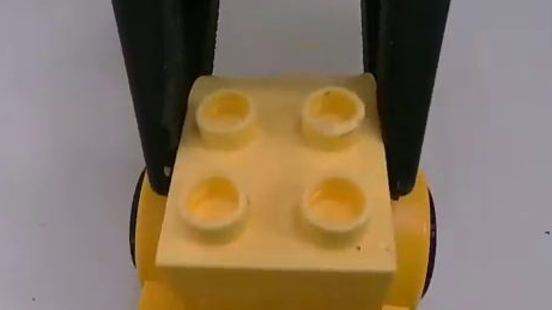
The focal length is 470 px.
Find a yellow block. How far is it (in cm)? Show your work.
Pixel: (276, 231)
Opposite edges: (168, 196), (388, 196)
Size in pixels = 388 - 168 = 220 px
Actual size ~ 3.4 cm
Distance = focal length * actual size / size in pixels = 470 * 3.4 / 220 = 7.3 cm
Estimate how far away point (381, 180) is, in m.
0.072
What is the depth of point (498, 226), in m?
0.120
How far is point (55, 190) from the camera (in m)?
0.128
